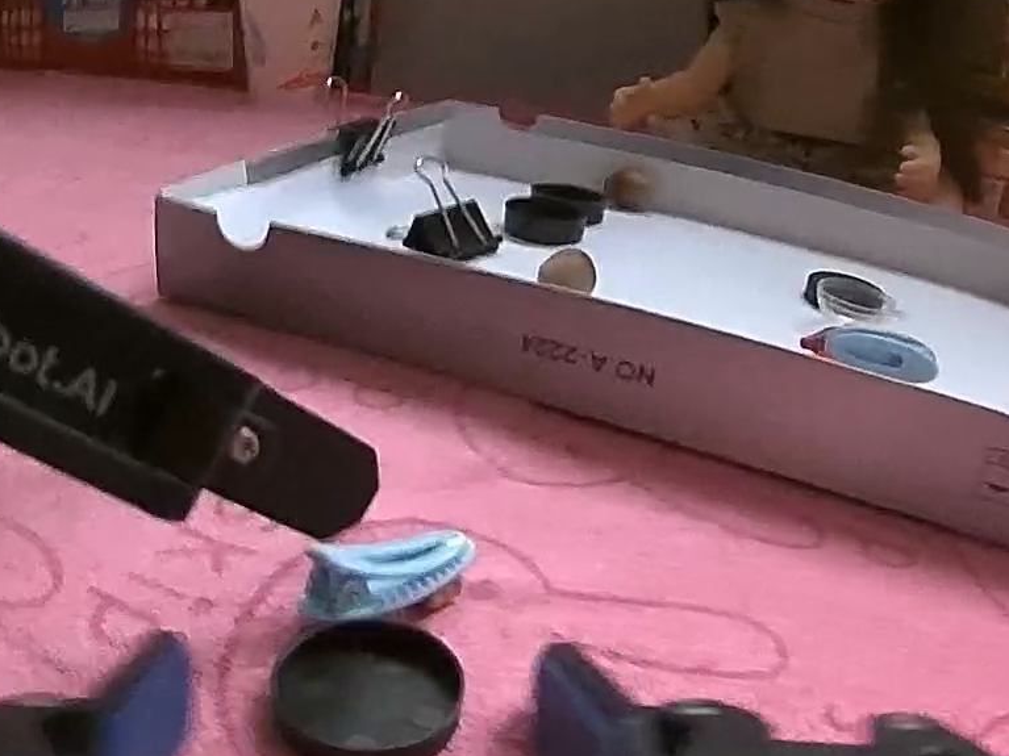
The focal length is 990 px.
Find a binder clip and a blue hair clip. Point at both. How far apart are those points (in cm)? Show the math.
Binder clip: at (443, 226), depth ≈ 35.6 cm
Blue hair clip: at (355, 583), depth ≈ 18.2 cm
Difference across the image ≈ 10.6 cm
Depth difference = 35.6 - 18.2 = 17.4 cm
Total distance = √(difference across the image² + depth difference²) = √(10.6² + 17.4²) = 20.4 cm
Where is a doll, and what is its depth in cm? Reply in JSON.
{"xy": [853, 54], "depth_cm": 44.2}
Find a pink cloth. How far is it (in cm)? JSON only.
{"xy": [707, 577], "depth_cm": 20.3}
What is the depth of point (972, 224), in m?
0.371
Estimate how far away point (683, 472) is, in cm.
24.0
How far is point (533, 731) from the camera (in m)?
0.149
